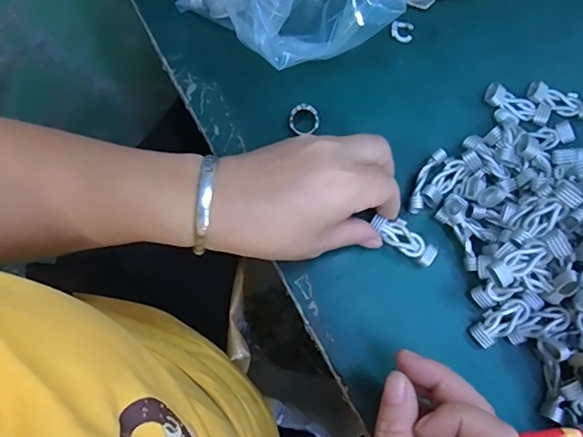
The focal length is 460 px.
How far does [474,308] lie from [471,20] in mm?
204

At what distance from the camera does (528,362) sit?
11.51 inches

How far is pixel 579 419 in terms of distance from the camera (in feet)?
0.891

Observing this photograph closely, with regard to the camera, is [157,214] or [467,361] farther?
[467,361]

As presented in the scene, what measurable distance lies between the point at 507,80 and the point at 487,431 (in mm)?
234

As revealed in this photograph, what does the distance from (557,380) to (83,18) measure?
1238mm

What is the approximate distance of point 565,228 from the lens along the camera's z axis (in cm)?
27.4

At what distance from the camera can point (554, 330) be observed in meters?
0.276

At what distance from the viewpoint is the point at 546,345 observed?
0.270 m

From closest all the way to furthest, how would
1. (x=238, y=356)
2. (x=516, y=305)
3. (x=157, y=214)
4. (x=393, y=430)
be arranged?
(x=393, y=430), (x=157, y=214), (x=516, y=305), (x=238, y=356)

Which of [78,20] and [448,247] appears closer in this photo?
[448,247]

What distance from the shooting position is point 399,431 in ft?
0.725

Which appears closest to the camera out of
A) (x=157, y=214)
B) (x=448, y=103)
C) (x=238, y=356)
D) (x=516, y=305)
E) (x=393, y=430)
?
(x=393, y=430)

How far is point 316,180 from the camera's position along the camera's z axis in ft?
0.779

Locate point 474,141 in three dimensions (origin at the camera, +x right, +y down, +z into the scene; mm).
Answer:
(121, -51, 306)

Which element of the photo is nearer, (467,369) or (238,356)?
(467,369)

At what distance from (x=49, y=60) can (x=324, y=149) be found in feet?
3.801

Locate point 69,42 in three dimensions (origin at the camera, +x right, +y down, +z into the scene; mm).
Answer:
(-549, -435, 1146)

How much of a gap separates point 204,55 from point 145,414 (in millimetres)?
248

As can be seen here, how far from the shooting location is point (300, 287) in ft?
0.992

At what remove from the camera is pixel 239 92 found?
1.076 ft

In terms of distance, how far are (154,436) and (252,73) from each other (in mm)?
239

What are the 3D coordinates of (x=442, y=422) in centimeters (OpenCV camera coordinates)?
(6.9, 9.3, 21.2)
